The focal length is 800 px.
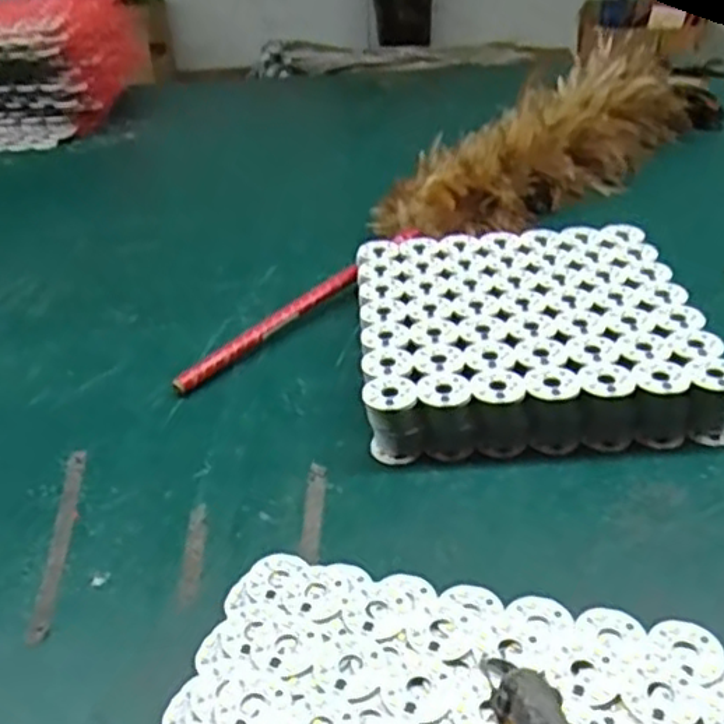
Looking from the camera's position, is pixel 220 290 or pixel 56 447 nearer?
pixel 56 447

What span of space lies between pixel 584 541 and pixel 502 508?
0.152 ft

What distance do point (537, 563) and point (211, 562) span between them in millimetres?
165

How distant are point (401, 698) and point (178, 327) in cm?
36.1

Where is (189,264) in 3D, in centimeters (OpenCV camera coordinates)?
(-14.8, -8.3, 68.2)

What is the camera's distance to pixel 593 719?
0.313 metres

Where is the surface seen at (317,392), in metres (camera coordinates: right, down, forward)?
(-0.029, 0.020, 0.525)

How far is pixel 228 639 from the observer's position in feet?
1.177

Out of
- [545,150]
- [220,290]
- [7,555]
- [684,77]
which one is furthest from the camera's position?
[684,77]

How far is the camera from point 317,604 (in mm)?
369

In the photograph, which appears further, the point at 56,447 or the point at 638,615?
the point at 56,447

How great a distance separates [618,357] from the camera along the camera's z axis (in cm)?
47.0

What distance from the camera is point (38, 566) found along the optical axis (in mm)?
416

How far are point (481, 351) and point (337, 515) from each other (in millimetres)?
134

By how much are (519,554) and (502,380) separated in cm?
10.3

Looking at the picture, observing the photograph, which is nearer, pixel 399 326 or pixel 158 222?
pixel 399 326

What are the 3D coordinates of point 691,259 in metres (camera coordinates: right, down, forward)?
(0.265, -0.083, 0.643)

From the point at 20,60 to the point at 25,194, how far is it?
0.557ft

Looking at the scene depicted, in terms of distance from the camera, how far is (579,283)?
1.797ft

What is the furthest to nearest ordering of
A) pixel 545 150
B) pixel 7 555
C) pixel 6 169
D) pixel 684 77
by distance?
pixel 6 169 > pixel 684 77 > pixel 545 150 > pixel 7 555

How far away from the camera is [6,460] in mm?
492

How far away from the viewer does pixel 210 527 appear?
42.9 cm

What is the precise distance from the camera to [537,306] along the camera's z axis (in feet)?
1.721
